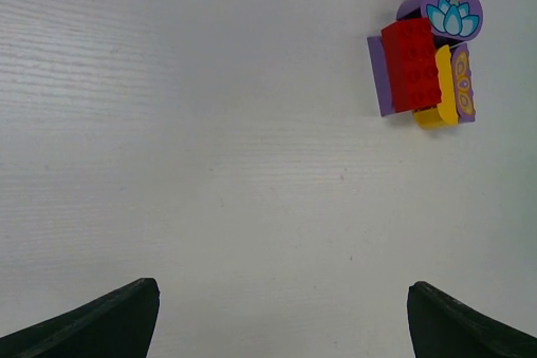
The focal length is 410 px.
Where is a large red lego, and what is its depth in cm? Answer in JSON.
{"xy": [408, 39], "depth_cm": 29.8}
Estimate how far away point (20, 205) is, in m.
0.25
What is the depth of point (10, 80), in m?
0.24
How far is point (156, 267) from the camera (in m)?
0.28
